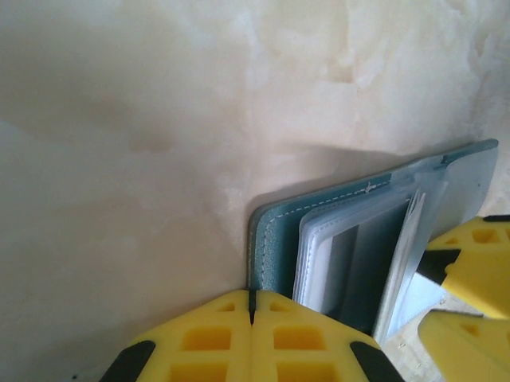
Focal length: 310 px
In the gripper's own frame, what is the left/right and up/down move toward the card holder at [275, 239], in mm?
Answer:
The end effector points straight at the card holder at [275, 239] after shifting 6 millimetres to the right and 22 millimetres up.
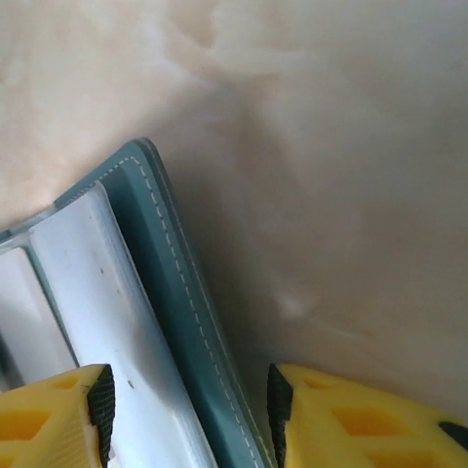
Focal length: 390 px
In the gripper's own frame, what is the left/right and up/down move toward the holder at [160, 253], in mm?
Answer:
The end effector points straight at the holder at [160, 253] after shifting 8 millimetres to the left and 28 millimetres up.
